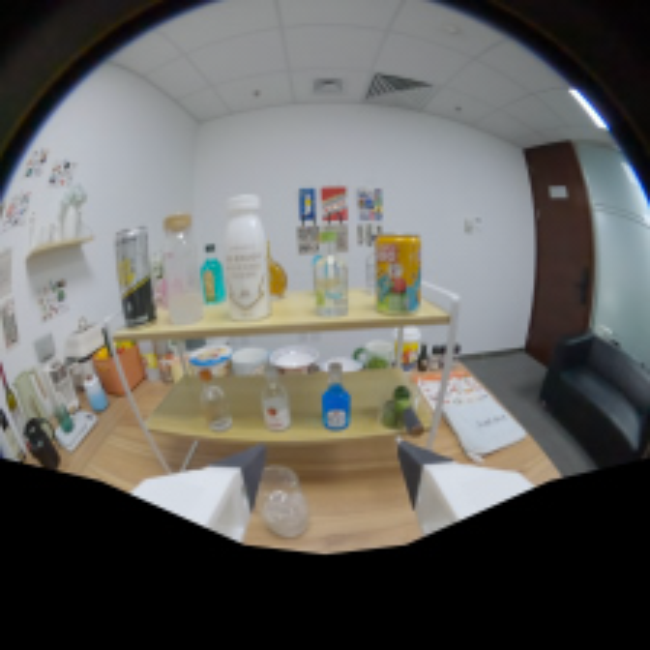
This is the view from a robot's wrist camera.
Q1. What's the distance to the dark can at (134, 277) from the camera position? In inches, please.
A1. Approximately 10.5 inches.

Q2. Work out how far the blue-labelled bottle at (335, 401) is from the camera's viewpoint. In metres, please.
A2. Approximately 0.331 metres.

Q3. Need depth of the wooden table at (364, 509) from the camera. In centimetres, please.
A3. Approximately 34.8 centimetres.

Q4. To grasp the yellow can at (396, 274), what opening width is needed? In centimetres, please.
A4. Approximately 5.0 centimetres.

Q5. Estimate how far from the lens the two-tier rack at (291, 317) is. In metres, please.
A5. Approximately 0.297 metres.

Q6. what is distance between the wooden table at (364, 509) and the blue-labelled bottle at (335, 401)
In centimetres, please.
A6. Approximately 22.0 centimetres.

